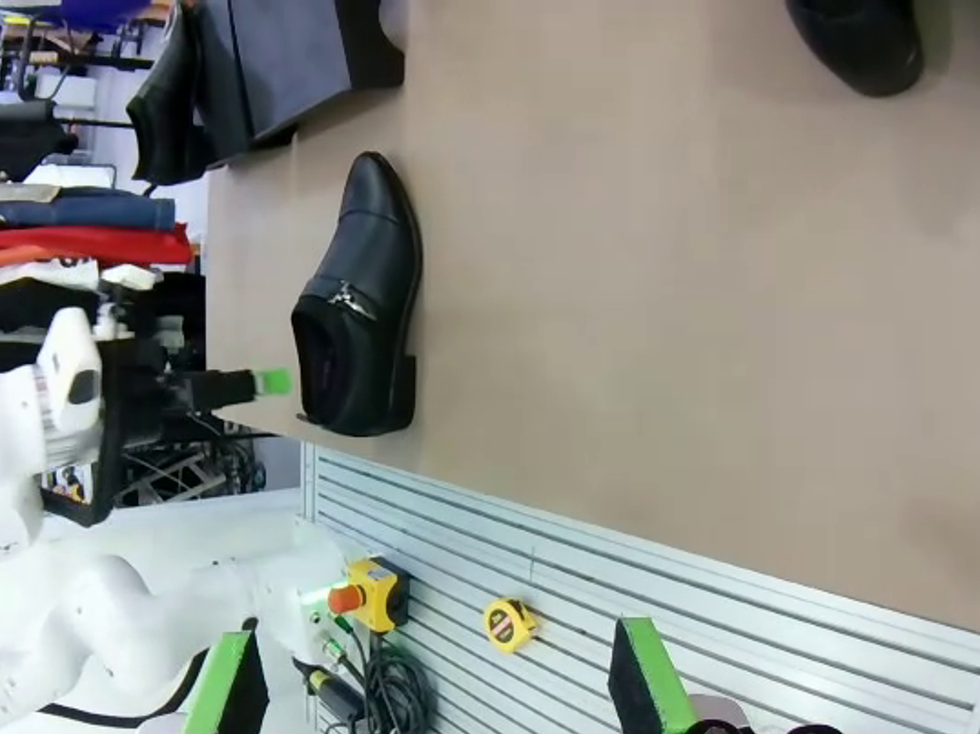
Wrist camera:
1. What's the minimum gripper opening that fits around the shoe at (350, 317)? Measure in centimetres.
About 10.1 centimetres
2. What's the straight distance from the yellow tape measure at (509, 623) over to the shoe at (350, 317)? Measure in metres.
About 0.377 metres
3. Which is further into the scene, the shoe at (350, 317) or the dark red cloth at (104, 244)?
The dark red cloth
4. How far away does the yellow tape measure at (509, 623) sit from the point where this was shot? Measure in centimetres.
About 71.5 centimetres
